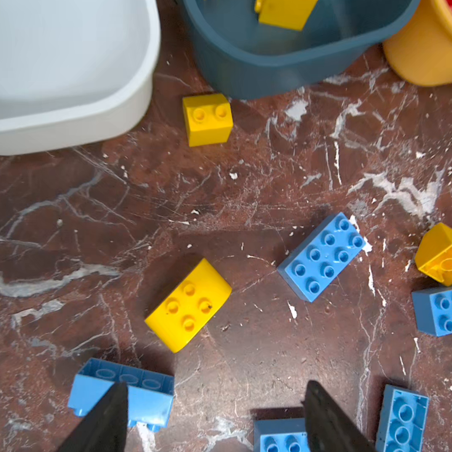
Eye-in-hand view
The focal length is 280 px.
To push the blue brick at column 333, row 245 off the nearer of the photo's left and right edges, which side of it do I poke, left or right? left
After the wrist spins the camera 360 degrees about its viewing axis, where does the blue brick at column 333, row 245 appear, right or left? right
